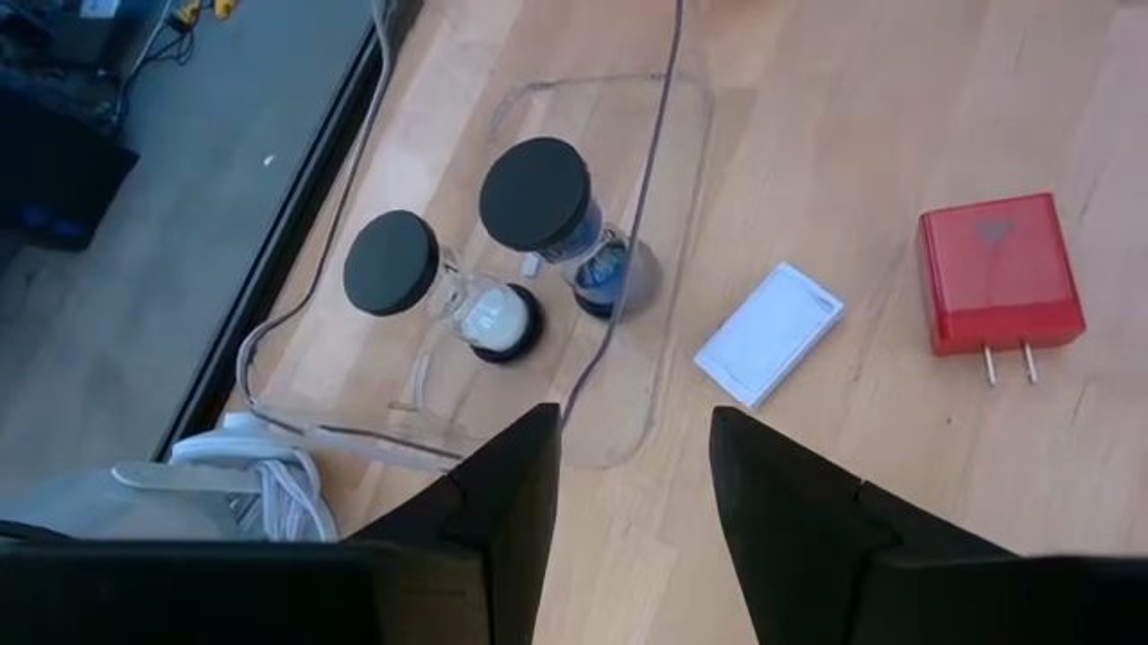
Determine the length of the white block at pixel <770, 335>. [cm] No need to be exact. Number only.
=> 6
In the real world, how wide is the white block at pixel <770, 335>? [cm] No need to be exact. Number only.
=> 4
I want to know how far the white block at pixel <770, 335> is from the camera. [cm] No need to be exact. Number only.
=> 26
Tell me the distance between the camera and the red plug block at pixel <1000, 275>. [cm] No need to be exact. Number only.
=> 22
